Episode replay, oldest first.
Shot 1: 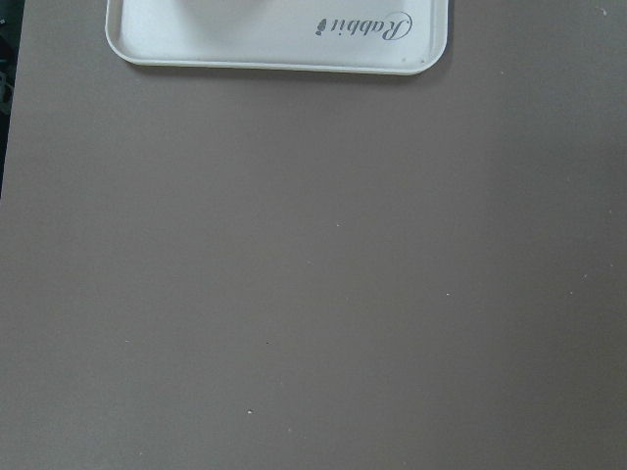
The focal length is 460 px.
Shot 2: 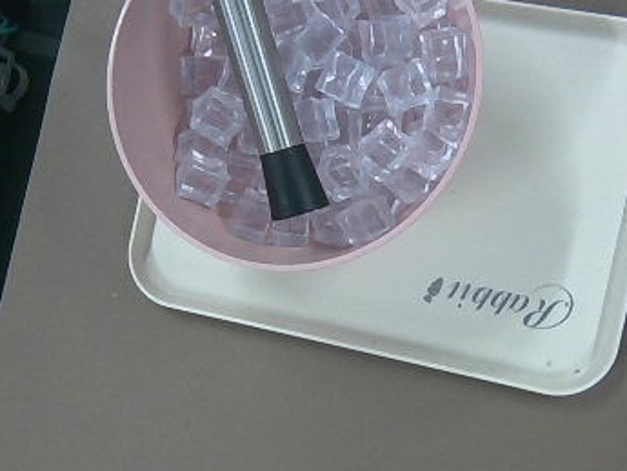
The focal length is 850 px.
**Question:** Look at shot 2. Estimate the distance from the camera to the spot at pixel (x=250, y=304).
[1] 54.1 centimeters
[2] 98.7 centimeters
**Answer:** 1

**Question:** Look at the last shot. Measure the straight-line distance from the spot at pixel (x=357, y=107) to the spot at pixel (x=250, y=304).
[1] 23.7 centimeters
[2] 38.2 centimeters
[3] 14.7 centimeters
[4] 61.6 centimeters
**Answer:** 3

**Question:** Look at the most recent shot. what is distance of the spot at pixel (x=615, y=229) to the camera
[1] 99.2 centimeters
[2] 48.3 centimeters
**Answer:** 2

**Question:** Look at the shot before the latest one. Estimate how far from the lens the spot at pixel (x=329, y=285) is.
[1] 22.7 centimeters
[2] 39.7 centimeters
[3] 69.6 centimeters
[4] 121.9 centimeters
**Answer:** 2

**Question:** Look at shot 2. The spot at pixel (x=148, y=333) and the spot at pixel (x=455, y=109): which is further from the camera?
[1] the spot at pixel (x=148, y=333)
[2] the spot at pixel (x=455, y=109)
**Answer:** 1

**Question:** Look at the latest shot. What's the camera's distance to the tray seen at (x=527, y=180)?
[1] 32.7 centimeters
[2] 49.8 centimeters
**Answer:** 2

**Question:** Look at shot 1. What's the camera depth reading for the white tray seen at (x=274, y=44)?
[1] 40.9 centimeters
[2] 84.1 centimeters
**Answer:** 1

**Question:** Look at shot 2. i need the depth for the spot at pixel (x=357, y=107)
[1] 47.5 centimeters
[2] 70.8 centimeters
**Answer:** 1

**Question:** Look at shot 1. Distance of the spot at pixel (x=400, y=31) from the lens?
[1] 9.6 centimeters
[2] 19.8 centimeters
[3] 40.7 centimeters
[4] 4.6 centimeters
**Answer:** 3

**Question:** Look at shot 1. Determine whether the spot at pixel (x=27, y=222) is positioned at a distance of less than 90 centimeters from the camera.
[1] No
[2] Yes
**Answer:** 2

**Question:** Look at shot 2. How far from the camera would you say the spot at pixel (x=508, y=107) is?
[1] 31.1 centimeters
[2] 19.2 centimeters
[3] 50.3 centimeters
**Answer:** 3

